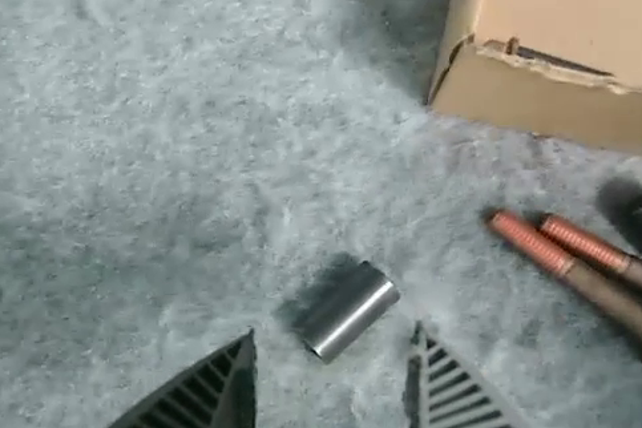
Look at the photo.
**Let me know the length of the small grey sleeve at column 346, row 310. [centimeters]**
3.4 cm.

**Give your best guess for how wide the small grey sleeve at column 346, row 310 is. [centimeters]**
1.6 cm or so.

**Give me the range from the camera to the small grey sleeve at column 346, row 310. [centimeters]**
19.3 cm or so.

